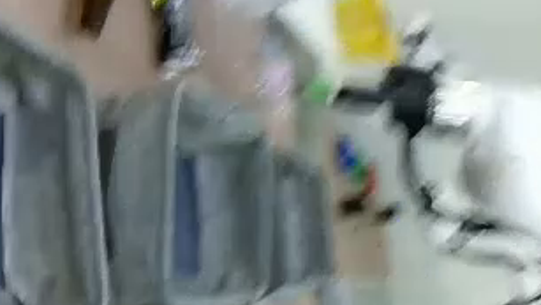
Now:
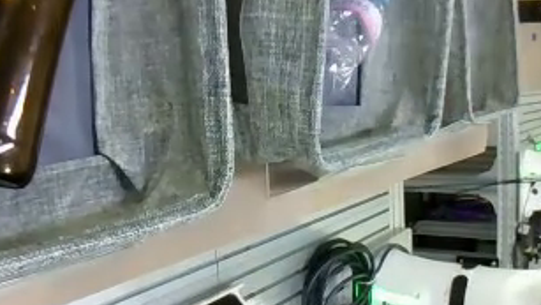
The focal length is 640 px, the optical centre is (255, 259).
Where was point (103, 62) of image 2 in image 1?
[9, 224]
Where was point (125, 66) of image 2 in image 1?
[25, 226]
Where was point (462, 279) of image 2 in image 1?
out of view
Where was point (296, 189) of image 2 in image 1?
out of view
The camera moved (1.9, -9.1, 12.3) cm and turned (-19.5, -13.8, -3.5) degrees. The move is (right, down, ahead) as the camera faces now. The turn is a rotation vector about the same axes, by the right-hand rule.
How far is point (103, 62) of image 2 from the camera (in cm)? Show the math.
In image 1: (9, 224)
Lens distortion: too large to triangulate
Depth ≈ 37.2 cm
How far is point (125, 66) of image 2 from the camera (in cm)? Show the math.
In image 1: (25, 226)
Lens distortion: too large to triangulate
Depth ≈ 38.1 cm
